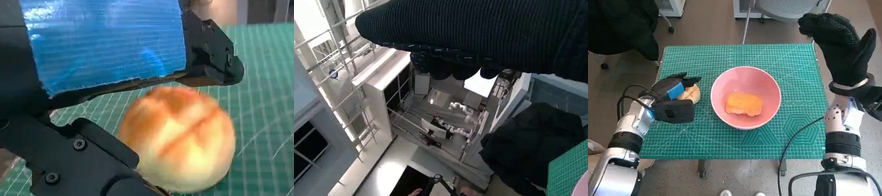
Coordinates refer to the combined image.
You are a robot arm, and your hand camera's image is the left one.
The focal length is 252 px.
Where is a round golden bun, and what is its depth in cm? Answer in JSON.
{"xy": [178, 138], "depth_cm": 14.3}
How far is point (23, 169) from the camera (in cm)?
18.7
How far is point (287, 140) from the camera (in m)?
0.19
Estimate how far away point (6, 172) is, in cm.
18.5
